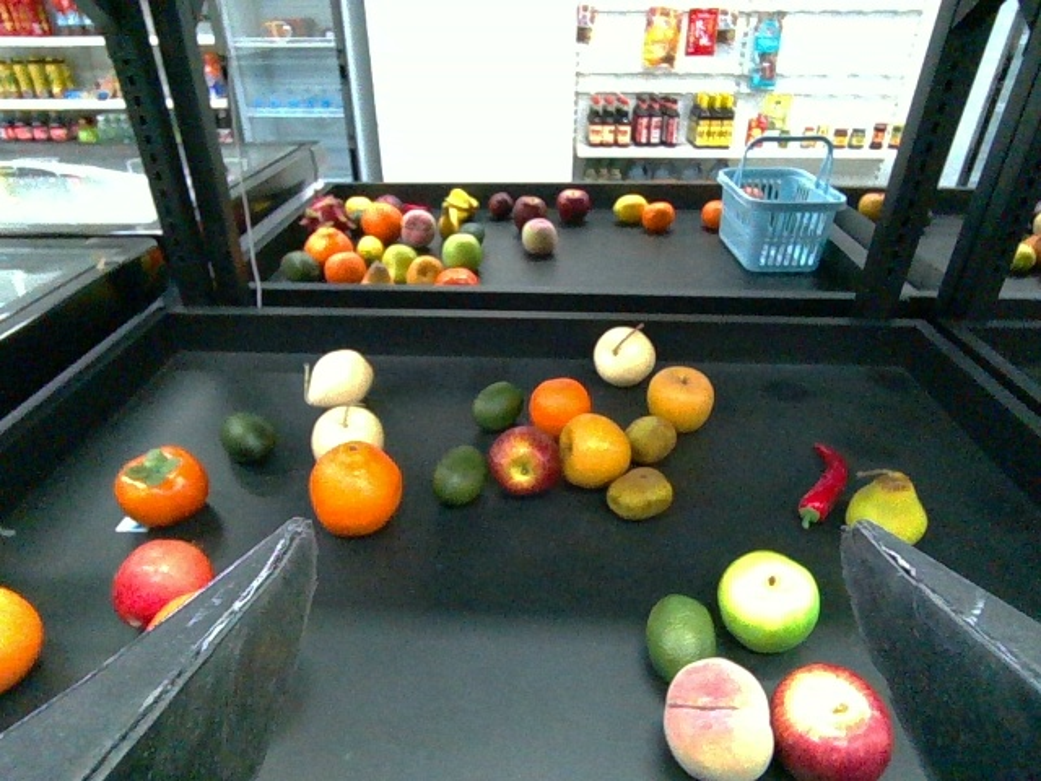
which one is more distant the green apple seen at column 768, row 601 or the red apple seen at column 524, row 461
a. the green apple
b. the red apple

b

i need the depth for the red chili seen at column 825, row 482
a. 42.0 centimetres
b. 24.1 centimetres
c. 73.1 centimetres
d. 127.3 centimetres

c

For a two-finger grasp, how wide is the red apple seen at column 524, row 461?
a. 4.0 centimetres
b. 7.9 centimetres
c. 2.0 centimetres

b

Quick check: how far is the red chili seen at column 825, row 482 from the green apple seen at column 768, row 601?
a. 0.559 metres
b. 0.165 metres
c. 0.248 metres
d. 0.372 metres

c

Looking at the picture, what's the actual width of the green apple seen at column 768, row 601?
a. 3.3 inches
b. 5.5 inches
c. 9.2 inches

a

